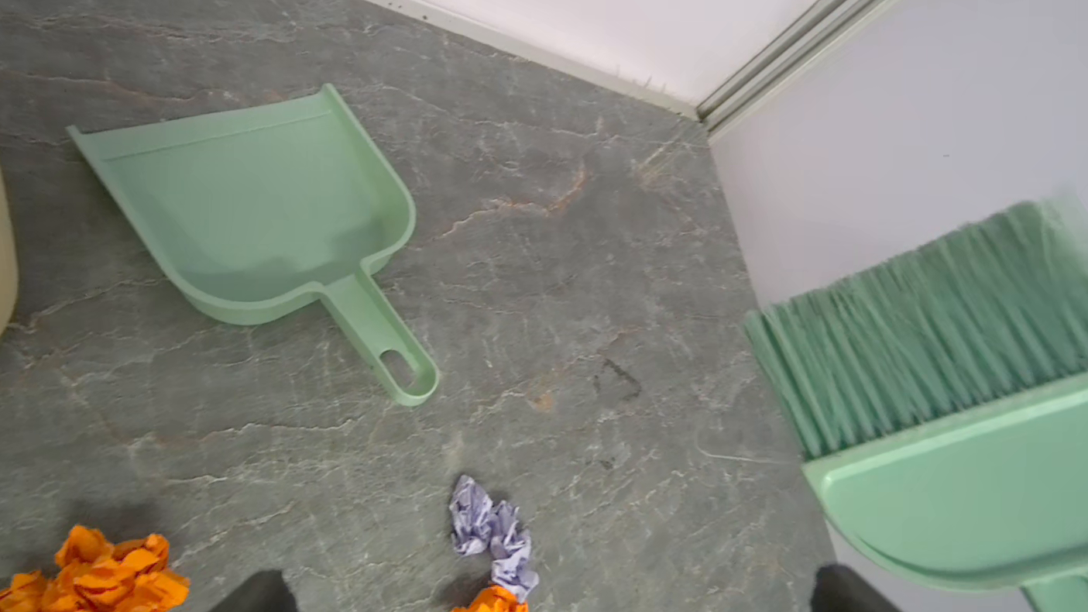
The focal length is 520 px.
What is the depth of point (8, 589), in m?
0.203
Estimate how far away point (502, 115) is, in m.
0.451
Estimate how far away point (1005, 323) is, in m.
0.194
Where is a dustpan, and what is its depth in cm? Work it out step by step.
Position in the image: (265, 201)
Edge pixels: (205, 114), (406, 404)
Size in the image = sqrt((406 - 205)^2 + (404 - 114)^2) = 353 px
True size: about 20.3 cm
Distance = focal length * true size / size in the image = 520 * 20.3 / 353 = 29.9 cm
